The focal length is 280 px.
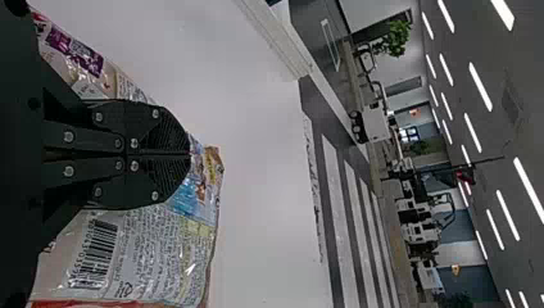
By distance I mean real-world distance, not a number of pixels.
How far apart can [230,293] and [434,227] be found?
10061mm

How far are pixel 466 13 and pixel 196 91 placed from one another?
287.78 inches

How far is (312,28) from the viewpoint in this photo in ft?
16.186

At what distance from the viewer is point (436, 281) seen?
778.7 cm

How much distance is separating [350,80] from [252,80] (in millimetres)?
7651

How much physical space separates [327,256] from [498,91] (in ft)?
16.435

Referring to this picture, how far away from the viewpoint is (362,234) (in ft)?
13.693

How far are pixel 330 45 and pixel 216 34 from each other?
6.269 metres

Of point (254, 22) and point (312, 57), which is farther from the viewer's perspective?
point (312, 57)

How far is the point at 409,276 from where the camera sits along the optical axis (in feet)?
21.375

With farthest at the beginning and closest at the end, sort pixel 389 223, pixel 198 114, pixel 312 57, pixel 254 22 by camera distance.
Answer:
pixel 389 223 → pixel 312 57 → pixel 254 22 → pixel 198 114

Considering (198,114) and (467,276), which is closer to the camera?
(198,114)

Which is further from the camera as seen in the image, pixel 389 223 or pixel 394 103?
pixel 394 103

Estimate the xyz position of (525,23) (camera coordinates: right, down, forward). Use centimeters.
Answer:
(337.7, -175.3, 376.1)

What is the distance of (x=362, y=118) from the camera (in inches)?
223.76

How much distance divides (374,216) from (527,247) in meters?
3.979

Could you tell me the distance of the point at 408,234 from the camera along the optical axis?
27.141 feet

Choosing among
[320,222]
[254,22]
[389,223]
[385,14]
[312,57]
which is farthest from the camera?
[385,14]

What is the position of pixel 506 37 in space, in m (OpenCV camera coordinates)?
(3.654, -1.831, 4.396)

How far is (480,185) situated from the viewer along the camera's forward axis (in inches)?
348.90

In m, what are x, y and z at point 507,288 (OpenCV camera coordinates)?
(7.891, 4.628, 9.452)

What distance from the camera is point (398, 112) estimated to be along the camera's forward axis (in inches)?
477.43

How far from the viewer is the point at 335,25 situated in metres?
7.735
